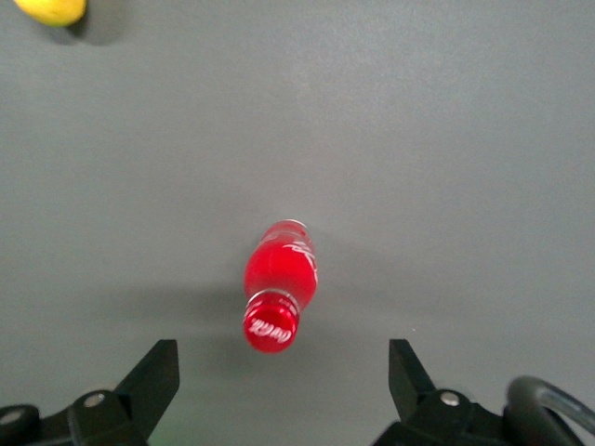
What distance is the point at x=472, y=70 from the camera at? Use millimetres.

about 333 mm

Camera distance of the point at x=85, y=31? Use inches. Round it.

about 13 in

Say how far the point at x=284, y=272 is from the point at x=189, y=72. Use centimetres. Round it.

about 23 cm

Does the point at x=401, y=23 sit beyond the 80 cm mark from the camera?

nope

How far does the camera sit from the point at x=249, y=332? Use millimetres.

about 166 mm

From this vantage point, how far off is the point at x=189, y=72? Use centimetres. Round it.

about 33 cm

